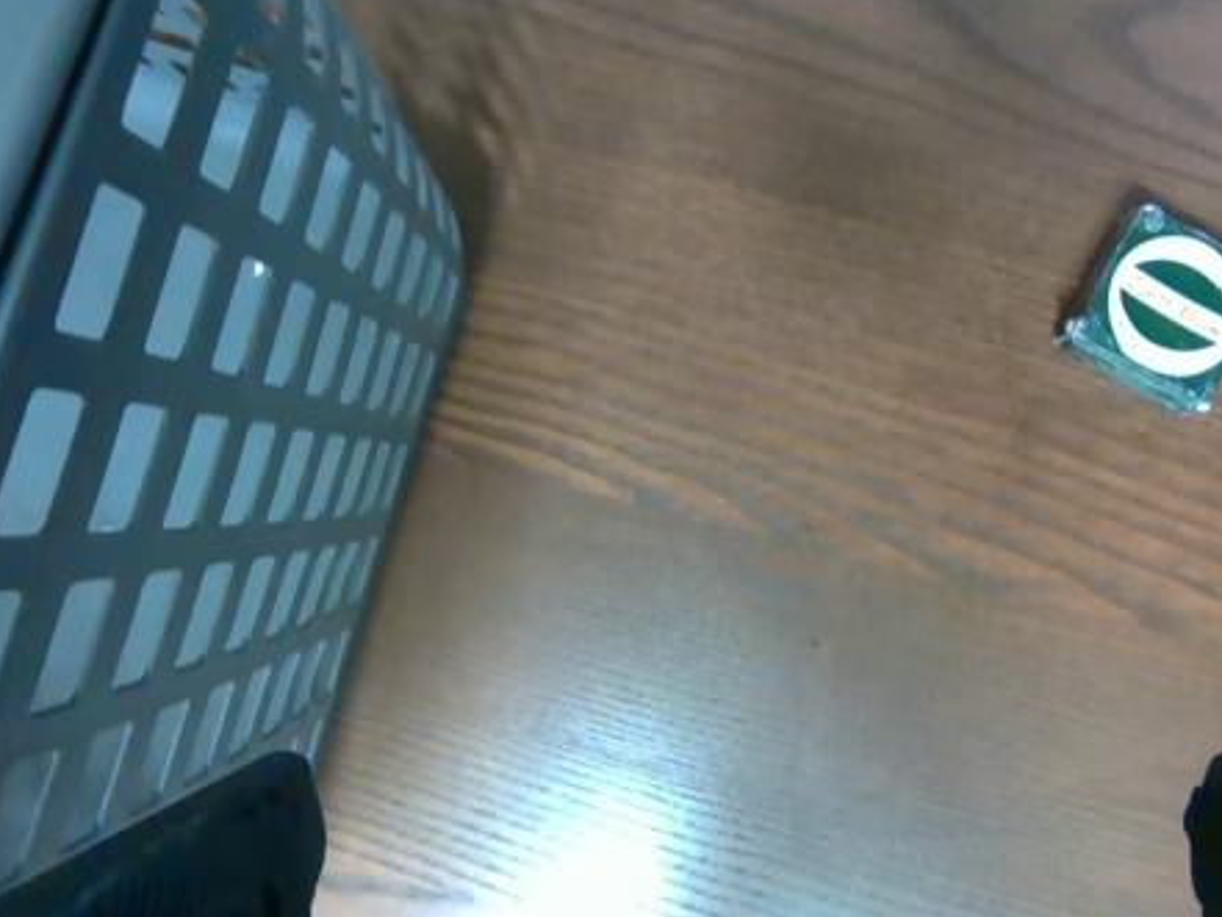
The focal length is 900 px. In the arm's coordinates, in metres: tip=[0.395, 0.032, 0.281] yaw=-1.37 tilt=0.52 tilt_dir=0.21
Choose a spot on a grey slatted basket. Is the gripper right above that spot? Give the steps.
Grey slatted basket: at (120, 569)
Going straight down, the gripper lands at: (745, 614)
Gap right in the picture ~ -0.129 m
Gap up in the picture ~ 0.021 m
Picture right, in the arm's axes = (cos(yaw), sin(yaw)) = (cos(-1.37), sin(-1.37)) = (0.199, -0.980)
Picture up, in the arm's axes = (-sin(yaw), cos(yaw)) = (0.980, 0.199)
Move = gap right * picture right + gap up * picture up = -0.129 * (0.199, -0.980) + 0.021 * (0.980, 0.199) = (-0.005, 0.131) m
New position = tip + move = (0.395, 0.032) + (-0.005, 0.131) = (0.390, 0.163) m
Length of the move = sqrt((-0.005)**2 + 0.131**2) = 0.131 m
Lined up (within 0.02 m)? 0.131 >= 0.02, so no
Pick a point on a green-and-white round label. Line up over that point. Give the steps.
Green-and-white round label: at (1187, 295)
Going straight down, the gripper lands at: (745, 614)
Gap right in the picture ~ 0.176 m
Gap up in the picture ~ 0.131 m
Picture right, in the arm's axes = (cos(yaw), sin(yaw)) = (cos(-1.37), sin(-1.37)) = (0.199, -0.980)
Picture up, in the arm's axes = (-sin(yaw), cos(yaw)) = (0.980, 0.199)
Move = gap right * picture right + gap up * picture up = 0.176 * (0.199, -0.980) + 0.131 * (0.980, 0.199) = (0.163, -0.146) m
New position = tip + move = (0.395, 0.032) + (0.163, -0.146) = (0.558, -0.114) m
Length of the move = sqrt(0.163**2 + (-0.146)**2) = 0.219 m
Lined up already (within 0.02 m)? 0.219 >= 0.02, so no
